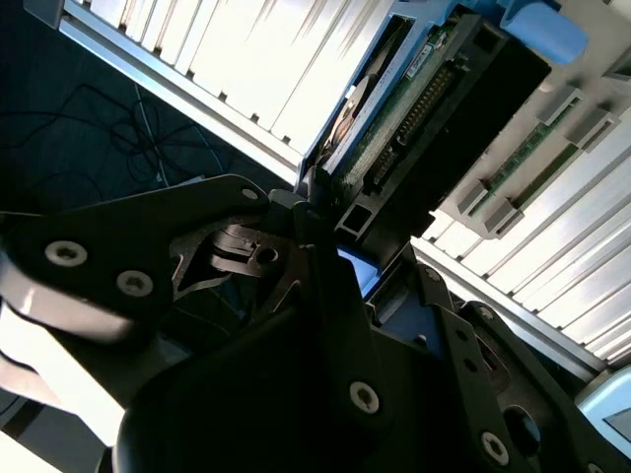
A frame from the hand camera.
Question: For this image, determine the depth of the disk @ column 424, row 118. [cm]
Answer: Its depth is about 11.9cm.

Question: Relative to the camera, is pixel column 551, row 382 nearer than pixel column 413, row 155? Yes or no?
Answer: yes

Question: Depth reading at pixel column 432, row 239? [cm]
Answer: Maybe 44.9cm.

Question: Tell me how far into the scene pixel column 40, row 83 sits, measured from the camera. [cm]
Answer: Estimated at 130.1cm.

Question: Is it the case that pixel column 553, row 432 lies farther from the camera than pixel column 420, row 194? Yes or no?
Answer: no

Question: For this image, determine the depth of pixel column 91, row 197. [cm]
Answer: I'd say 147.1cm.

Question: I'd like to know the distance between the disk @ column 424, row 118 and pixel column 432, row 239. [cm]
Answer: Approximately 34.9cm.

